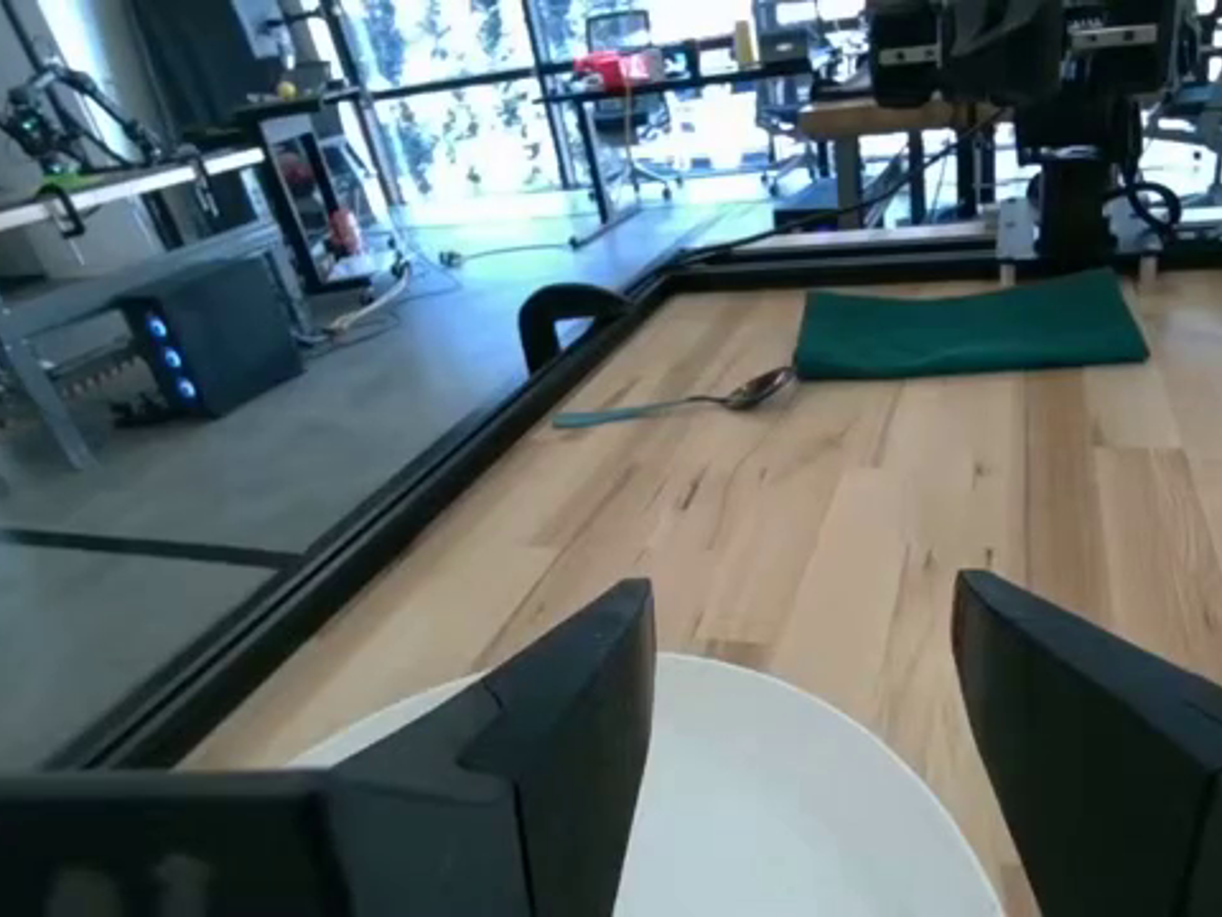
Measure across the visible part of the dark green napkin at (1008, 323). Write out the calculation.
Actual size ≈ 22.7 cm
Edge pixels: (801, 339), (1131, 315)
Size in pixels = √((1131 - 801)² + (339 - 315)²) = 331 px
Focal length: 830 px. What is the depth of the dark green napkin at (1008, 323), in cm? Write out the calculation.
Distance = focal length × actual size / size in pixels = 830 × 22.7 / 331 = 56.9 cm
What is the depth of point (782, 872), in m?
0.25
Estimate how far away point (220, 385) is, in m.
3.24
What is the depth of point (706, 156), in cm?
472.1
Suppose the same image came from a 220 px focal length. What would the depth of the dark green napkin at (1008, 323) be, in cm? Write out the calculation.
Distance = focal length × actual size / size in pixels = 220 × 22.7 / 331 = 15.1 cm
